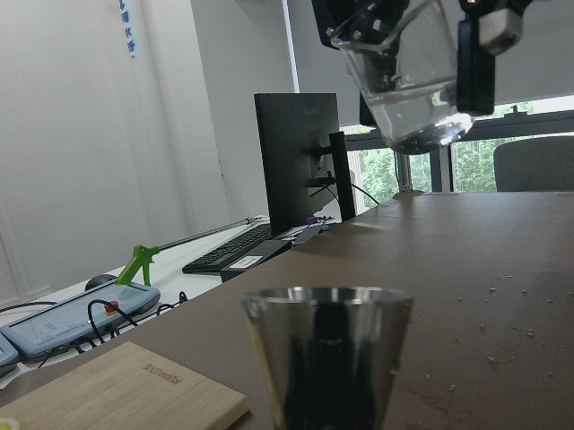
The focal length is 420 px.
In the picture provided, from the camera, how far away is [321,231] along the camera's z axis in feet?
3.966

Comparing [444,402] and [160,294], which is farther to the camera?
[160,294]

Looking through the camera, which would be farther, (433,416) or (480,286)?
(480,286)

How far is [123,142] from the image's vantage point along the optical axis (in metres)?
2.636

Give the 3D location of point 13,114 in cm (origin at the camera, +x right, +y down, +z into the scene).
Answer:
(-143.9, -54.2, 217.8)

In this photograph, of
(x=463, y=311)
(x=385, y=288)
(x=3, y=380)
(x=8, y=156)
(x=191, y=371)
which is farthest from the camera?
(x=8, y=156)

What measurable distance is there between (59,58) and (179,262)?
1734 mm

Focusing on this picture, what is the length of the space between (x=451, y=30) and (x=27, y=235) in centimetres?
254.2

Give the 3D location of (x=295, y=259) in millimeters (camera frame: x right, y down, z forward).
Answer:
(17, 88, 872)

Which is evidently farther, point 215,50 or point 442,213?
point 215,50

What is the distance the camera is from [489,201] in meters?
1.099

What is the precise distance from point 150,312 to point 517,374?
0.775 m

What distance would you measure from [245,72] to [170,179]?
801 millimetres

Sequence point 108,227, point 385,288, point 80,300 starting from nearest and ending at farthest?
point 385,288 < point 80,300 < point 108,227

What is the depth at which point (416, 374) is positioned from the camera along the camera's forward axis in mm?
440

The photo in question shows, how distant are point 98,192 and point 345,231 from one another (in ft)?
6.546

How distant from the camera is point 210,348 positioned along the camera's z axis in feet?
1.826

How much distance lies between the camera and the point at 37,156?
2273 millimetres

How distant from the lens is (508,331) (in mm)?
495

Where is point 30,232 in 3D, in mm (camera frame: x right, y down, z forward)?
(-1395, 82, 2255)

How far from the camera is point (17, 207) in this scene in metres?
2.203

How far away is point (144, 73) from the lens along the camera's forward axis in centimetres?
238.9

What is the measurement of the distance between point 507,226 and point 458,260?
0.731 ft
